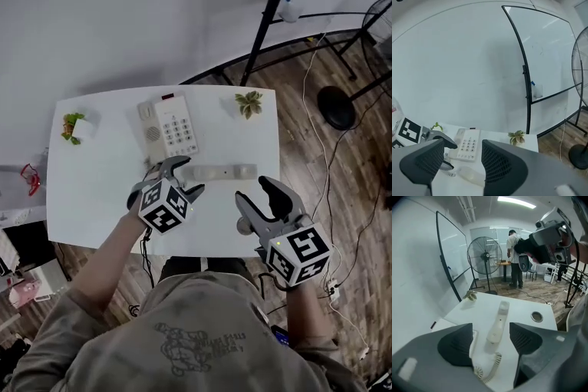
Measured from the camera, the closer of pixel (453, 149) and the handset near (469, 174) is the handset near (469, 174).
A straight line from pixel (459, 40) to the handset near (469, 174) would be 1.083 m long.
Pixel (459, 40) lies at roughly 0.698 m from the camera.
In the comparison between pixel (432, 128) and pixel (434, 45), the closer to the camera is pixel (432, 128).
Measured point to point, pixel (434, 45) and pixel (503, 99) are 1.023 m apart.
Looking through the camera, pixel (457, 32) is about 0.671 m away.
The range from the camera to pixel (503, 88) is 0.909 m.
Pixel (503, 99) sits 0.936 m from the camera.
